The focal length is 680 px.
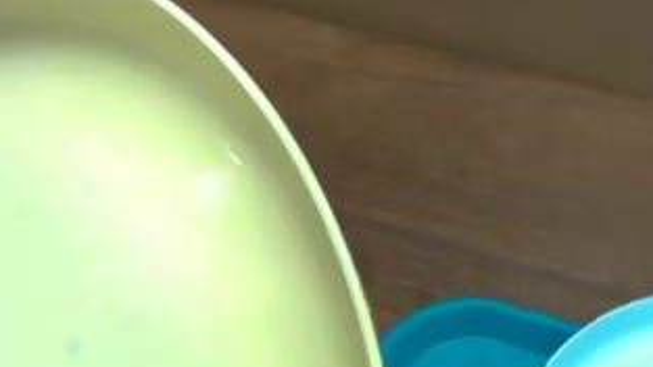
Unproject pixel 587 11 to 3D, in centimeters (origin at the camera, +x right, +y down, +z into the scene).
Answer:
(16.9, -11.1, 42.5)

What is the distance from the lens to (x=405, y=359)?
1.059ft

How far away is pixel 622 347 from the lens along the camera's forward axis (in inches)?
11.55

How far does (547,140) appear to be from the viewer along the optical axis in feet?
1.364

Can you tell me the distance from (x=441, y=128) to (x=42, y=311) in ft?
1.082

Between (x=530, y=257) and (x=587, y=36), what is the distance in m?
0.170

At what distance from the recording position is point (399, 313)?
13.56 inches

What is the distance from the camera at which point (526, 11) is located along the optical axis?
0.443 m

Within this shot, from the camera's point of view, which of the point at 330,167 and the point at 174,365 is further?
the point at 330,167

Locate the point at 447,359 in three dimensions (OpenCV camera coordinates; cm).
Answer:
(5.9, 8.6, 32.2)

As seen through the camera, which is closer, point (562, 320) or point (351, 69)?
point (562, 320)

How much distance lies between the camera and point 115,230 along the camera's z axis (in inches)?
5.11

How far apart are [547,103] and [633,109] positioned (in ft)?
0.182

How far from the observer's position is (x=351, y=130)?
0.438 metres

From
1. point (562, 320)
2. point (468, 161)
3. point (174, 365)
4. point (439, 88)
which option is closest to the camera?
point (174, 365)

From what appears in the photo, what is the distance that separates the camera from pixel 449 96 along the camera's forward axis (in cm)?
45.2

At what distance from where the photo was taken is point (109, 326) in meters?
0.129

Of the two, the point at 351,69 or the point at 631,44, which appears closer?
the point at 631,44

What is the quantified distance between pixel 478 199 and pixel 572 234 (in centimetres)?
5.7

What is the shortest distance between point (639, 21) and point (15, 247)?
0.396 meters

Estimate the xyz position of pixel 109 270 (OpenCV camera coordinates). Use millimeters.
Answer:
(-40, 16, 130)

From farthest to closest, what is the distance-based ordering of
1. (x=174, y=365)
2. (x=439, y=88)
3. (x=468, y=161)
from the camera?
1. (x=439, y=88)
2. (x=468, y=161)
3. (x=174, y=365)
